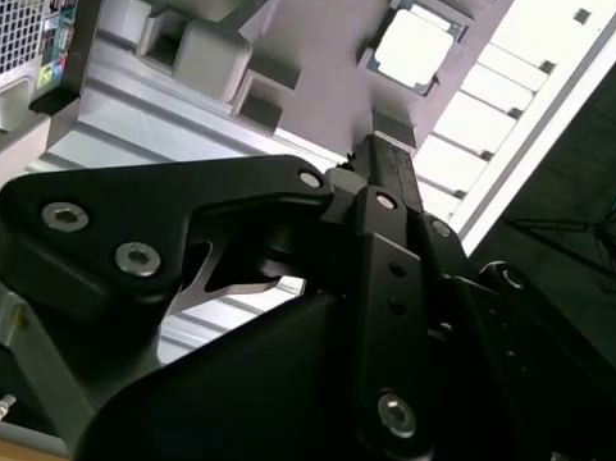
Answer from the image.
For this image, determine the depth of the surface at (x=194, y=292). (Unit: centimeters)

10 centimeters

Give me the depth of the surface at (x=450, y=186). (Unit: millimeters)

409 millimeters

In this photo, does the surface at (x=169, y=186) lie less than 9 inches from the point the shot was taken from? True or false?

true

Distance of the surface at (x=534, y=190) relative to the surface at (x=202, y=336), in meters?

1.08 meters

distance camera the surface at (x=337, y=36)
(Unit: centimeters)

34 centimeters

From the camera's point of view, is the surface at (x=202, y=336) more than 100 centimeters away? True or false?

false

